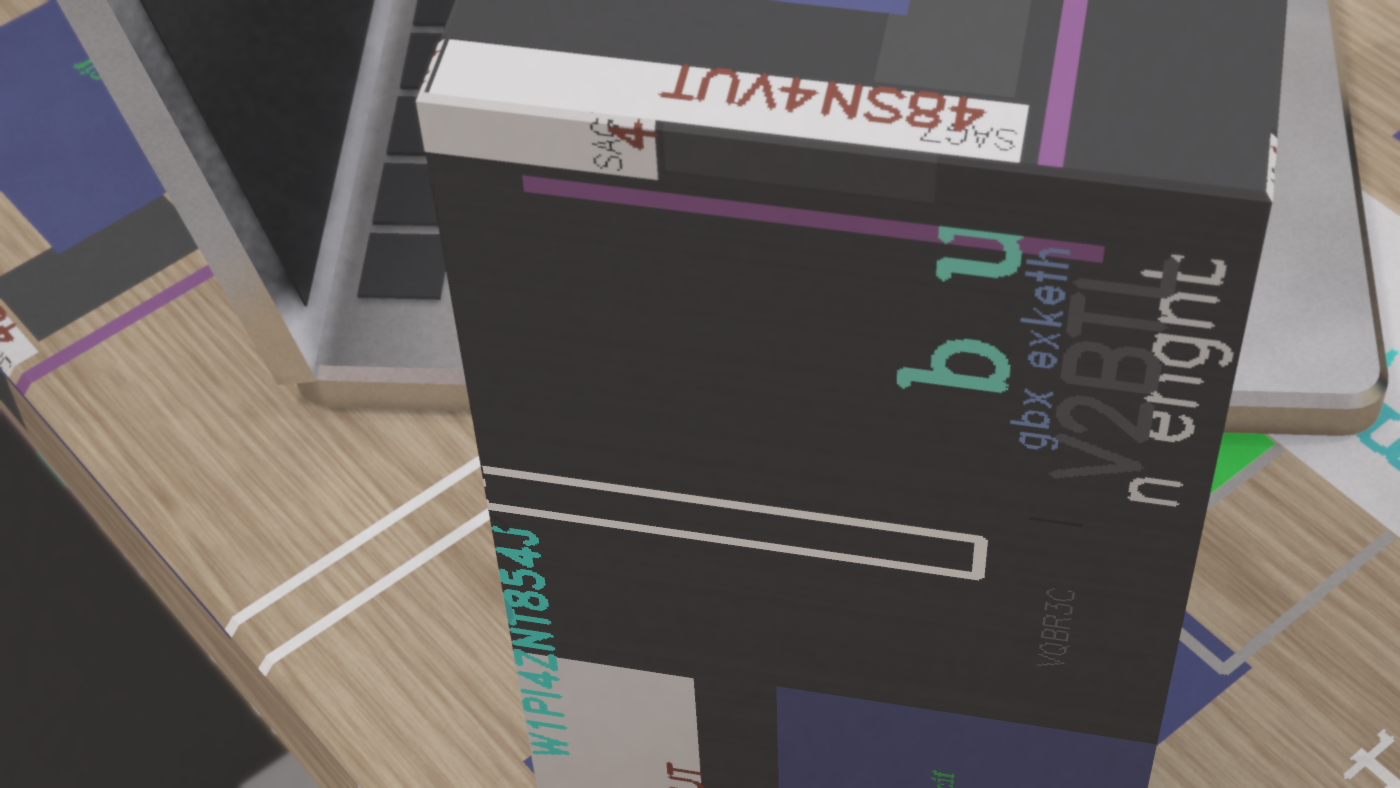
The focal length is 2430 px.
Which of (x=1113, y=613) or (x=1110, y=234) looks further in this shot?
(x=1113, y=613)

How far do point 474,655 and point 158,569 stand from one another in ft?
0.228

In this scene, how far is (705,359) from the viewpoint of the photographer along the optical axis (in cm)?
30.6

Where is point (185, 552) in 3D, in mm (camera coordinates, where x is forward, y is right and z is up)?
(442, -94, -29)

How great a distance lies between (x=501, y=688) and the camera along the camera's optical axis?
0.421 metres

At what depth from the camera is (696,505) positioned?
1.085ft

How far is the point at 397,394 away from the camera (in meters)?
0.455

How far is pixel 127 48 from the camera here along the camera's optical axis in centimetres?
39.0

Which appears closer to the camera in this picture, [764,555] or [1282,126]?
[764,555]

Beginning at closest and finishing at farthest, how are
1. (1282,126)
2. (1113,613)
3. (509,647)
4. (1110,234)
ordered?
1. (1110,234)
2. (1113,613)
3. (509,647)
4. (1282,126)

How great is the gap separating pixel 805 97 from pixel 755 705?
0.122m

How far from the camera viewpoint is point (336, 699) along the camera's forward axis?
0.421m

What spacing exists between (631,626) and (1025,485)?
7.2 centimetres

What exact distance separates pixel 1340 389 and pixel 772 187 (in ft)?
0.643

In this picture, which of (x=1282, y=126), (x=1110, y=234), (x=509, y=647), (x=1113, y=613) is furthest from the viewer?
(x=1282, y=126)

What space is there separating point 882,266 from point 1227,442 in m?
0.182

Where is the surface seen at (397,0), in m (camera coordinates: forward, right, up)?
(0.516, -0.064, 0.084)

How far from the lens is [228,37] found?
0.427 m

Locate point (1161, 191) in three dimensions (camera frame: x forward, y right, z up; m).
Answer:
(0.267, 0.051, 0.022)

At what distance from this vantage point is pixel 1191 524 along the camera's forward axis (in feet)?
1.023

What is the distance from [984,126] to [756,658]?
0.112 metres

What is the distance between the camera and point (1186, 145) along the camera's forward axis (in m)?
0.270

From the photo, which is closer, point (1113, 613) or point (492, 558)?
point (1113, 613)
